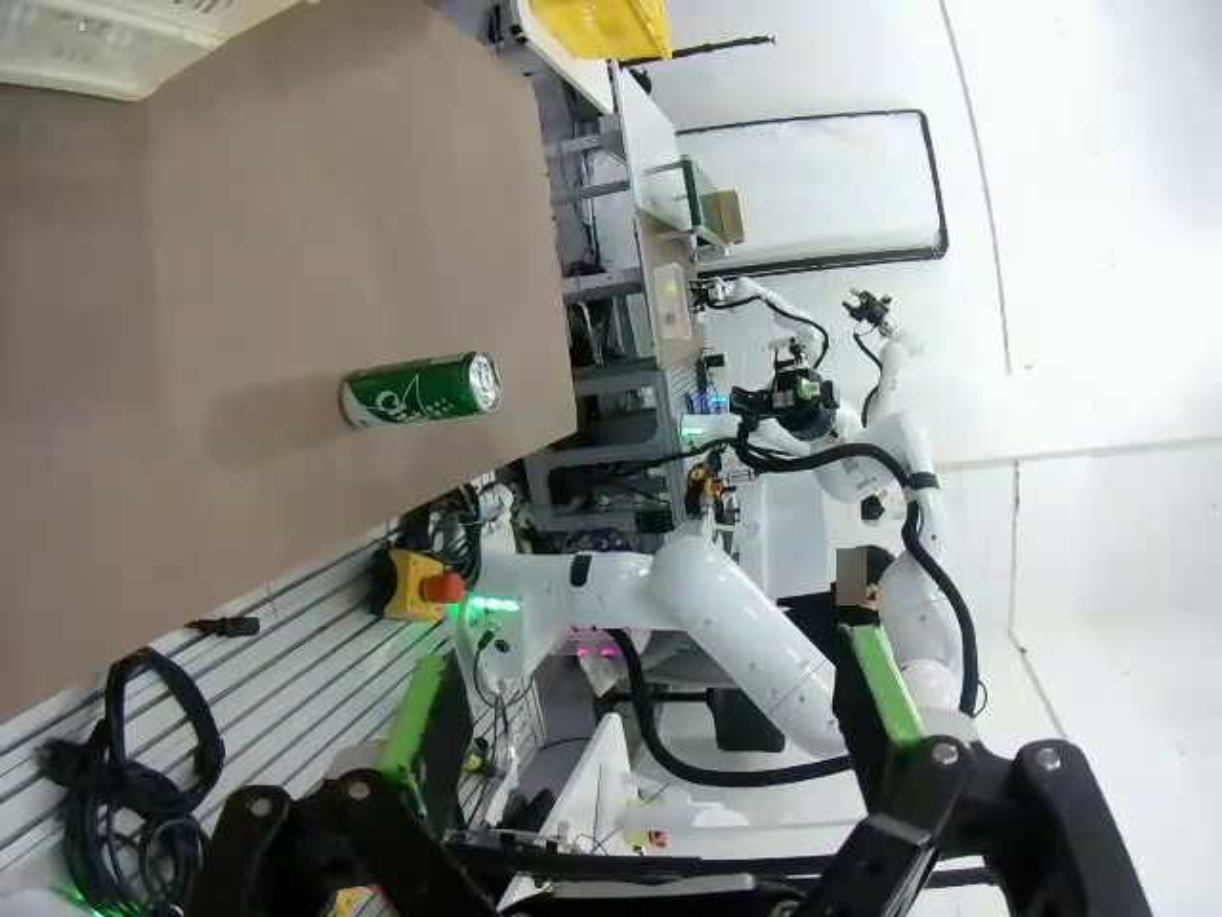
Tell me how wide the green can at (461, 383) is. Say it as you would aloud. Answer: Five centimetres.
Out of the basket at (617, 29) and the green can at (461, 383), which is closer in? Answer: The green can.
